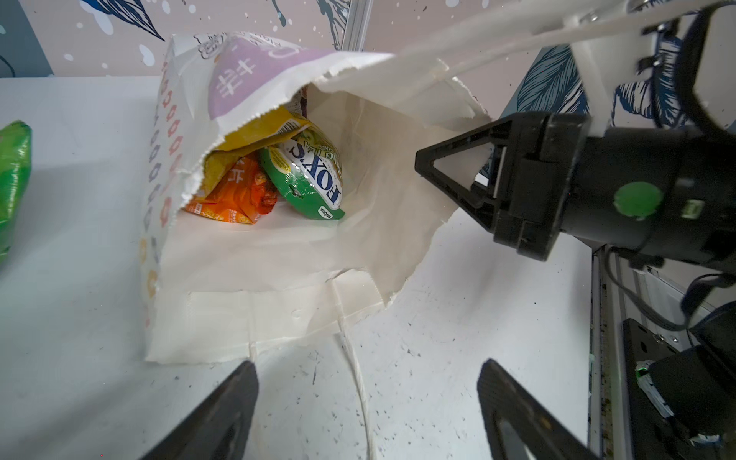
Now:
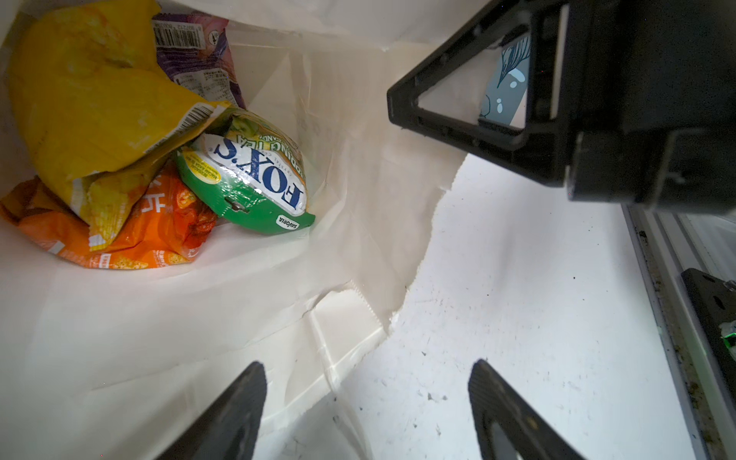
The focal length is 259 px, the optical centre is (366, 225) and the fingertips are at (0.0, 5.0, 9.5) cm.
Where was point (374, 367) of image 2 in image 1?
[374, 324]
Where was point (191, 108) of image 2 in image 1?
[285, 121]
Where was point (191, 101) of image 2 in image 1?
[286, 117]
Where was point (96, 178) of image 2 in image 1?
[214, 153]
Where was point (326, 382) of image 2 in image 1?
[338, 325]
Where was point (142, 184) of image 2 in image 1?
[233, 161]
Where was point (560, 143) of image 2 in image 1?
[495, 211]
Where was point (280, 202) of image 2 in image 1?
[324, 197]
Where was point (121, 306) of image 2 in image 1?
[204, 242]
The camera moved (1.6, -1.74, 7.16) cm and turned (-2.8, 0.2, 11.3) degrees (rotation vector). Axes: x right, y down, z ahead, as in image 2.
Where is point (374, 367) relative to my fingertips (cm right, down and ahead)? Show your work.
Match in image 1: (374, 324)
Lens distortion: small
With the camera's turn undone = (374, 324) rotated by (2.8, -0.2, -11.3) degrees = (391, 306)
Parallax in y = 306 − 367 = -61 px
Pixels from centre = 306 − 225 = 81 px
Depth = (focal length × move down − pixels from centre × move ahead) ÷ parallax = (259 × (-1.74) − 81 × 7.16) ÷ (-61) = (-450.66 − 579.96) ÷ (-61) = -1030.62 ÷ (-61) = 16.9 cm
Right of the camera ≈ 0.6 cm
Down from the camera ≈ 8.7 cm
From the fingertips = (right, down, depth) − fingertips = (0.6, 8.7, 16.9) − (0.0, 5.0, 9.5) = (0.6, 3.7, 7.4) cm
Between the fingers? no
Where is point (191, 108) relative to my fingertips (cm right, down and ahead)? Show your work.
Match in image 1: (285, 121)
Lens distortion: small
With the camera's turn undone = (285, 121) rotated by (2.8, -0.2, -11.3) degrees = (262, 124)
Parallax in x = 262 − 191 = 71 px
Pixels from centre = 262 − 366 = -104 px
Depth = (focal length × move right − pixels from centre × move ahead) ÷ parallax = (259 × 1.6 − (-104) × 7.16) ÷ 71 = (414.4 − (-744.64)) ÷ 71 = 1159.04 ÷ 71 = 16.3 cm
Right of the camera ≈ -11.0 cm
Down from the camera ≈ -6.9 cm
From the fingertips = (right, down, depth) − fingertips = (-11.0, -6.9, 16.3) − (0.0, 5.0, 9.5) = (-11.0, -11.9, 6.8) cm
Between the fingers? no
